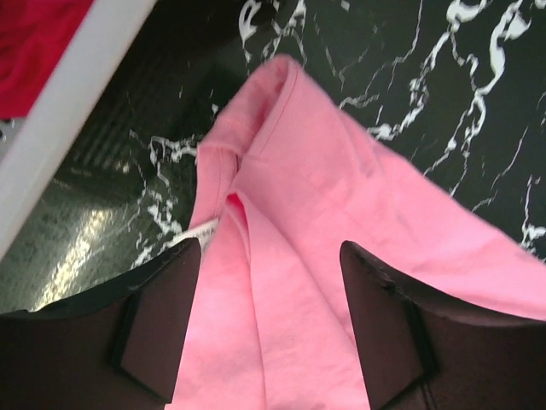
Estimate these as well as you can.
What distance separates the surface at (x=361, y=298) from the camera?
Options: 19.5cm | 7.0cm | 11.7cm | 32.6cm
11.7cm
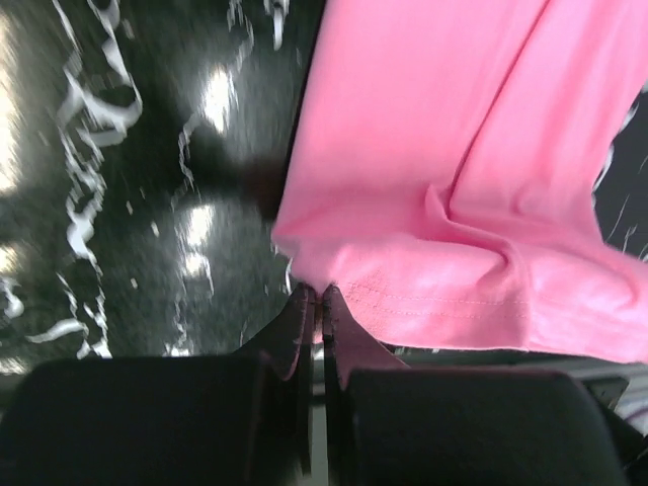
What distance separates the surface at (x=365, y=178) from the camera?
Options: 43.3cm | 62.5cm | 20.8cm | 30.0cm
20.8cm
